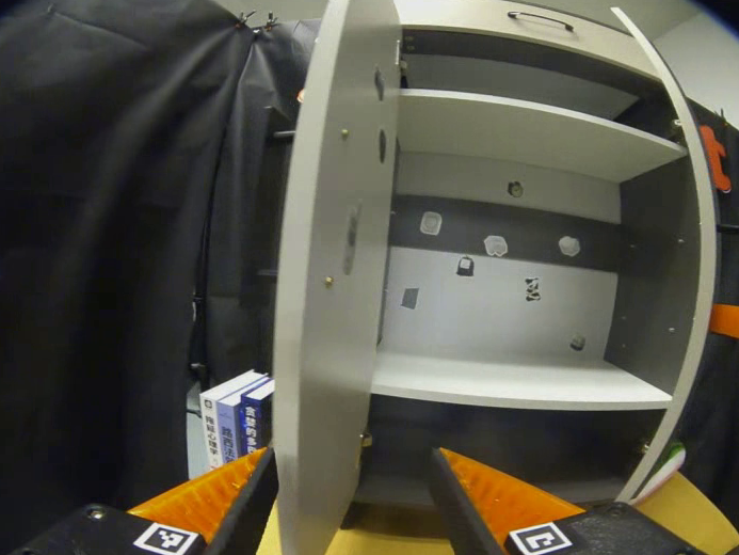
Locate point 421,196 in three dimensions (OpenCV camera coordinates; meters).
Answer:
(0.105, -0.183, 0.660)

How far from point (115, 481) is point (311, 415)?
813 millimetres

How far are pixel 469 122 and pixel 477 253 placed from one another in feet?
0.945

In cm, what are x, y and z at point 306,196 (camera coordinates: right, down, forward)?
(-2.9, -4.3, 15.3)

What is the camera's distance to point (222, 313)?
2.254 ft

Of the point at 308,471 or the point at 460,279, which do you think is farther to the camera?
the point at 460,279

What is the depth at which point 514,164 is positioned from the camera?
0.634 m

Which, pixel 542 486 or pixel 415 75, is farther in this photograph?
pixel 415 75

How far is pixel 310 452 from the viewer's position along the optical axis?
0.580ft

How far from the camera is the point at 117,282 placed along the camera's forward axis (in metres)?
0.508

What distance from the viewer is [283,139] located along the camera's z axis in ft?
2.297

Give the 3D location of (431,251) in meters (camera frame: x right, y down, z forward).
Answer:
(0.121, -0.059, 0.660)

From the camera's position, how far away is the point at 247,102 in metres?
0.682

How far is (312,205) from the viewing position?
0.501ft

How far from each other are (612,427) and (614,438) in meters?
0.027

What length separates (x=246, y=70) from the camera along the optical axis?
681 millimetres

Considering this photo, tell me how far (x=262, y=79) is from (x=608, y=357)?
3.552ft

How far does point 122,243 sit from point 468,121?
2.090 feet

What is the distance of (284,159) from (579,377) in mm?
761

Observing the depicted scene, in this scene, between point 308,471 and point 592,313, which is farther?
point 592,313

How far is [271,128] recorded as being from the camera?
0.702 m

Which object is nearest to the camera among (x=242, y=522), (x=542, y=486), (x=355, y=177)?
(x=242, y=522)

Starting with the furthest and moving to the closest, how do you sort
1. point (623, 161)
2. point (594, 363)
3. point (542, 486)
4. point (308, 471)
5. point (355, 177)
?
point (594, 363) → point (623, 161) → point (542, 486) → point (355, 177) → point (308, 471)
